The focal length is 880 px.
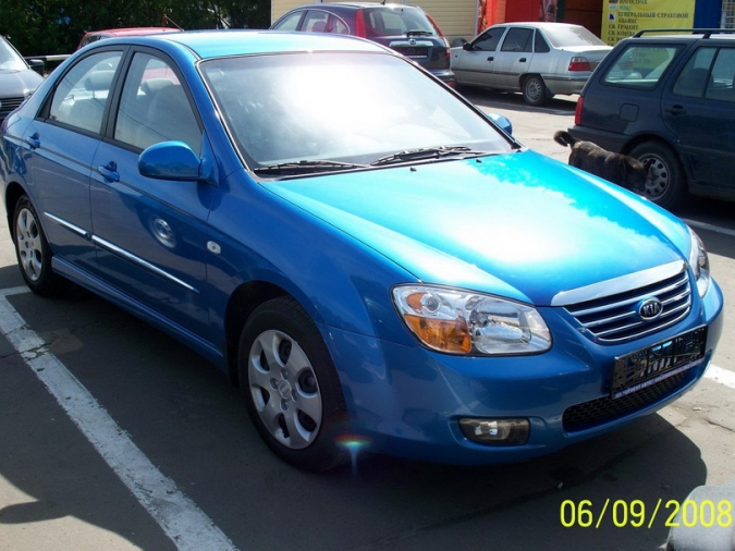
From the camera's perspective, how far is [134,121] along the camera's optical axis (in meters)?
4.61

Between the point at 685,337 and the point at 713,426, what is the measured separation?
0.82 m

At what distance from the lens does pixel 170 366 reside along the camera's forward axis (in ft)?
15.7

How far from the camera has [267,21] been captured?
1126 inches

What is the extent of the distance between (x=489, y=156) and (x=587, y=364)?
5.34ft

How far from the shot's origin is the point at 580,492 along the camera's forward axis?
352 cm

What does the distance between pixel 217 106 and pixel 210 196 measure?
1.56 ft

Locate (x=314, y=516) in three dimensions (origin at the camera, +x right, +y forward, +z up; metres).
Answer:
(-0.20, 3.38, -0.92)

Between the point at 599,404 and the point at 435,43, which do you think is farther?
the point at 435,43

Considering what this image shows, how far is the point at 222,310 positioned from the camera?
3849 millimetres

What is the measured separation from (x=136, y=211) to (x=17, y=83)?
7.89 meters

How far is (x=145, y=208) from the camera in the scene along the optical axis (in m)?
4.28

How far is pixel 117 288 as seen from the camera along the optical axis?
15.6ft

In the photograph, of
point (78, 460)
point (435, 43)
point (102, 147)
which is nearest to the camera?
point (78, 460)

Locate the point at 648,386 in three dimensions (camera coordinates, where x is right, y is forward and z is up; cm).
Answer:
(106, 336, -42)

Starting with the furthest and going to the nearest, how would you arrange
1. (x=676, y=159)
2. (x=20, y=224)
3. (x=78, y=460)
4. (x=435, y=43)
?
(x=435, y=43) > (x=676, y=159) > (x=20, y=224) > (x=78, y=460)

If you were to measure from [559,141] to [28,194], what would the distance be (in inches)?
202

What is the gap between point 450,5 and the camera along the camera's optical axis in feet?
73.9

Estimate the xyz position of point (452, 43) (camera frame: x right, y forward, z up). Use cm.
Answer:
(207, 2152, 567)

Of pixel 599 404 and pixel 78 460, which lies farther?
pixel 78 460

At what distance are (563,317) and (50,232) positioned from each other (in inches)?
138

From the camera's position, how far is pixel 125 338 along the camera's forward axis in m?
5.20

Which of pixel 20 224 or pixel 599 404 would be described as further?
pixel 20 224
